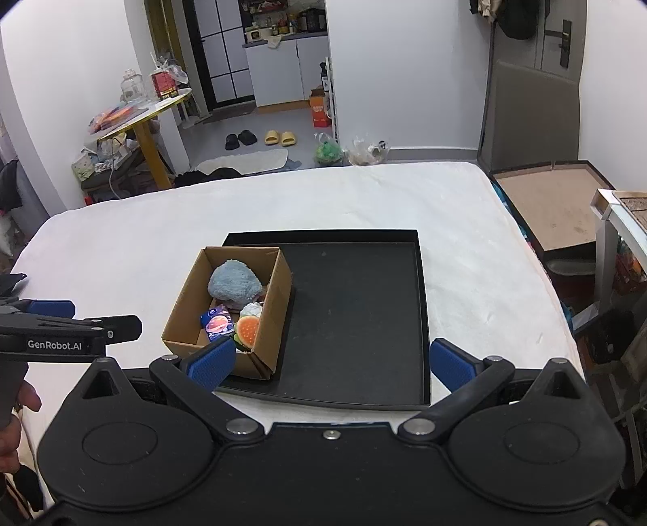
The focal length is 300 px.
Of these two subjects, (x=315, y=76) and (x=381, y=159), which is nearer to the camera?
(x=381, y=159)

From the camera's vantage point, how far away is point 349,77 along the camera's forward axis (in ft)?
4.589

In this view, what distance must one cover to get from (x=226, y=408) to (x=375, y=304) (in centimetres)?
45.9

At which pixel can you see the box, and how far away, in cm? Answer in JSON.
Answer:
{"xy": [182, 307], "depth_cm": 43.4}

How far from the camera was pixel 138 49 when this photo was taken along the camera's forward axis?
1.146m

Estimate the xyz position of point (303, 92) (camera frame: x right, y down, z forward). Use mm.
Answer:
(-260, -1639, 2487)

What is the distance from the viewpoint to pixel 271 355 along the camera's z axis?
40.9 centimetres

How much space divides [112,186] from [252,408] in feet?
4.897

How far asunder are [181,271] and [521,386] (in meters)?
0.674

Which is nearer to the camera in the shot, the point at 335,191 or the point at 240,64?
the point at 335,191

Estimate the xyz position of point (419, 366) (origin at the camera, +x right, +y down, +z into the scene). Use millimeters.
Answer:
(133, 149, 421)

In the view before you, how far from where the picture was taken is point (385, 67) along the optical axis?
1346 mm

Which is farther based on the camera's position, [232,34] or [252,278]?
[232,34]

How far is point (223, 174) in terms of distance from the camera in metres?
1.381

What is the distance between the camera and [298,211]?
2.384 feet

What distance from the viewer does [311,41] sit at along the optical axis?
6.890ft

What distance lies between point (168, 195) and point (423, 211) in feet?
2.549

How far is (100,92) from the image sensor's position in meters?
1.215
